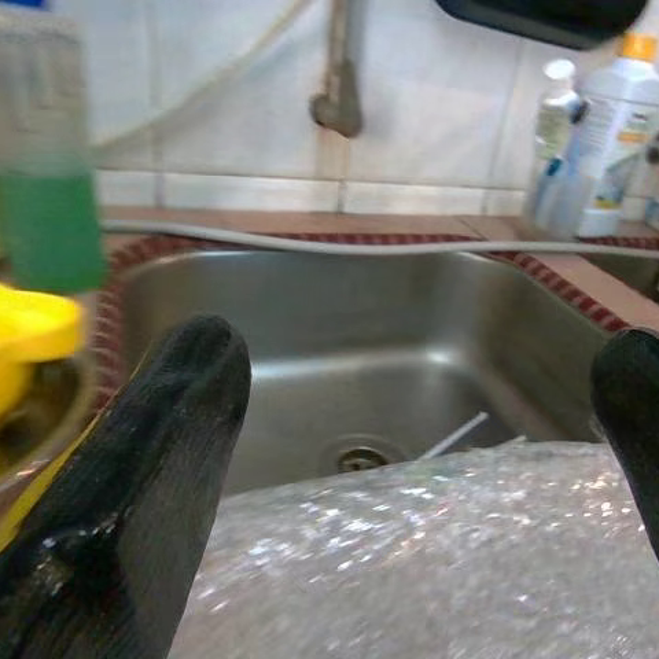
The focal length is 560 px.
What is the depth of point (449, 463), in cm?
25.9
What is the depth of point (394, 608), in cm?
19.7
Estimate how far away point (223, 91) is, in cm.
52.0
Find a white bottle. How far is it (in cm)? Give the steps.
Location: (623, 92)
Opposite edges: (569, 237), (642, 35)
Size in pixels = √((642 − 569)² + (237 − 35)²) = 215 px
True size ≈ 23.1 cm
Distance = focal length × true size / size in pixels = 560 × 23.1 / 215 = 60.2 cm
